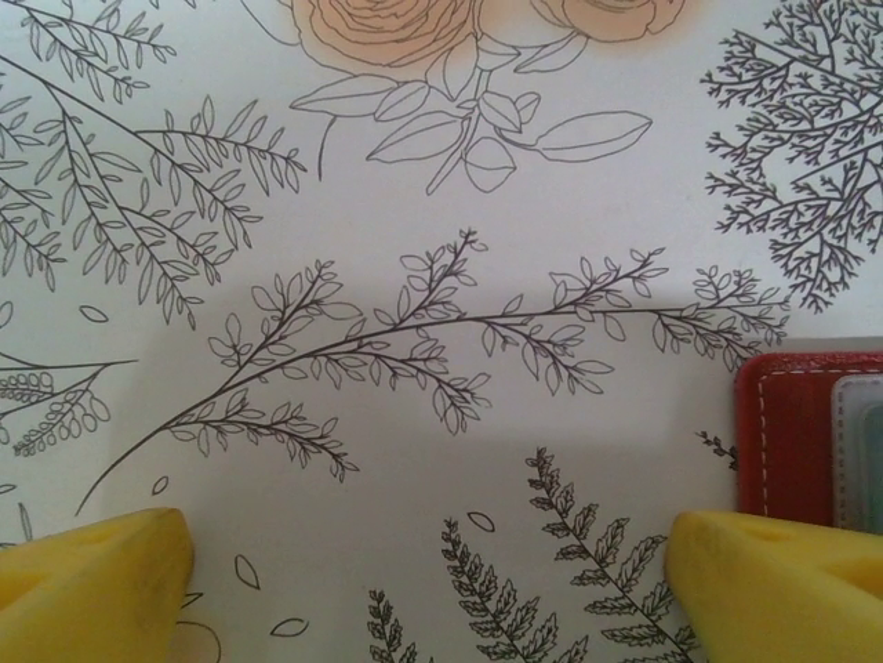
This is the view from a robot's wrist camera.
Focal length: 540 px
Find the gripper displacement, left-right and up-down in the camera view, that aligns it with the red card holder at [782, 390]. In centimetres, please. Right: 5.2 cm, then up: 2.7 cm
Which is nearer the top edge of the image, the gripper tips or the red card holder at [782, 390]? The red card holder at [782, 390]
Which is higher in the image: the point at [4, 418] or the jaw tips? The point at [4, 418]
